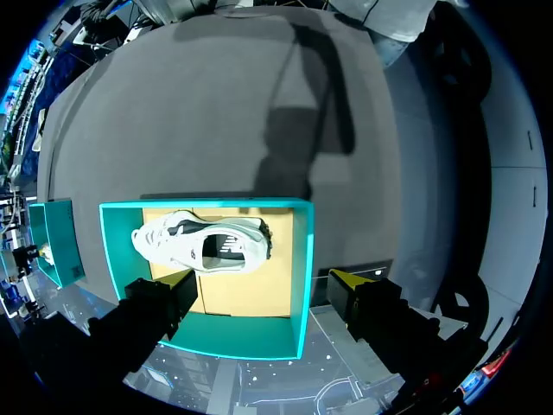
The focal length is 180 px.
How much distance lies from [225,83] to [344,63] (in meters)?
0.309

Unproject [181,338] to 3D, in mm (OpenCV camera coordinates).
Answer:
(-192, 284, 284)

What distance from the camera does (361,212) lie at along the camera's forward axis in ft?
1.237

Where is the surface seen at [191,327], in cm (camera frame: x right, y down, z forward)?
(-18.5, 27.9, 32.8)

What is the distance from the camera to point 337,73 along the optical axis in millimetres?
342

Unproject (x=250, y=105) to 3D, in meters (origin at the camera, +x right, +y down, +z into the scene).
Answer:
(-0.045, -0.217, 0.350)

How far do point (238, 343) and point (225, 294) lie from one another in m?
0.123

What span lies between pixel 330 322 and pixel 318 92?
562mm

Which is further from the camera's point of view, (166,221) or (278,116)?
(278,116)

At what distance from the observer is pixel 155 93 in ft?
1.108

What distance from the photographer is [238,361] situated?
40.8cm

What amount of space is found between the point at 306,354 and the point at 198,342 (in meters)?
0.329

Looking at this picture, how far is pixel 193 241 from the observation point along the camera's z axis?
0.265m

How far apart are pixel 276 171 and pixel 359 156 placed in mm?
194

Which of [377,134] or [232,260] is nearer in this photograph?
[232,260]

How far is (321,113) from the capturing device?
35.4cm

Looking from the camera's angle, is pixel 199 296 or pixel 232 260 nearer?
pixel 232 260

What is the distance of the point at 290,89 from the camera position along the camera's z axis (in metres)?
0.347

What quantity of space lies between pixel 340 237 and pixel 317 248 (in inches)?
2.30

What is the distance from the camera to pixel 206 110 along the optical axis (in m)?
0.348

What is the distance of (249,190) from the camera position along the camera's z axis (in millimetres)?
368
